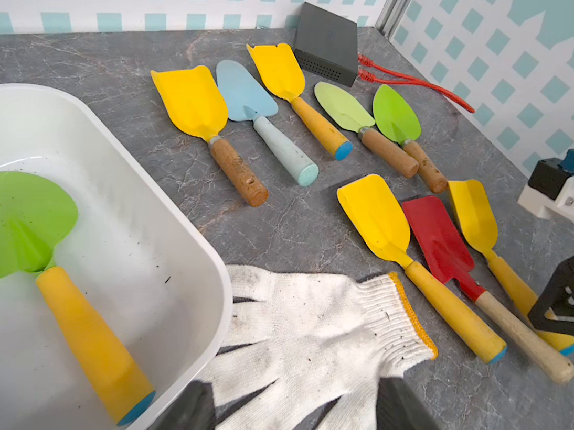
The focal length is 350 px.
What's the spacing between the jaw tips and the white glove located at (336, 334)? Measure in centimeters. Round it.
20
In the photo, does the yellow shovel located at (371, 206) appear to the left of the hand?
No.
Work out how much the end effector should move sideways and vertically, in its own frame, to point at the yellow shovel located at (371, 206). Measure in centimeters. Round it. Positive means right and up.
[9, -9]
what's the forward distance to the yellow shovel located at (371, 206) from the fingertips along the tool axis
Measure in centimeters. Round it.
27
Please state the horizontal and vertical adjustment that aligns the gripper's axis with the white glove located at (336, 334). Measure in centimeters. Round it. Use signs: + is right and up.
[4, -13]
